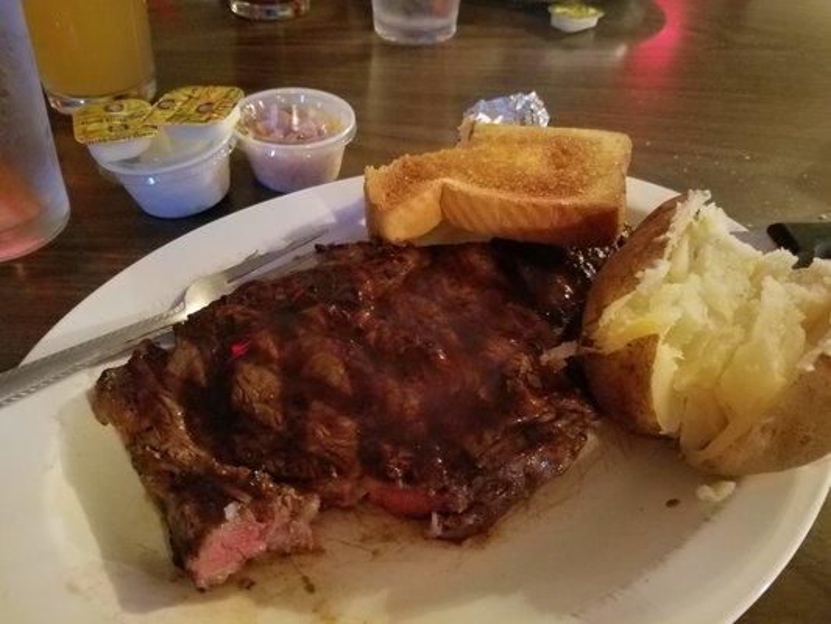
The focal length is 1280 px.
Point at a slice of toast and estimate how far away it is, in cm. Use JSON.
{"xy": [505, 189], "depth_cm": 61.3}
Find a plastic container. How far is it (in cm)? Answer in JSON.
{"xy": [178, 180], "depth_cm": 66.2}
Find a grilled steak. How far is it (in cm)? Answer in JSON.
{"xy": [356, 397], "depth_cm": 52.9}
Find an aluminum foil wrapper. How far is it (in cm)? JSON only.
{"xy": [510, 111], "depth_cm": 75.1}
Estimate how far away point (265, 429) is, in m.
0.53
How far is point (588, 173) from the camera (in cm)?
62.4
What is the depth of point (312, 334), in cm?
54.3
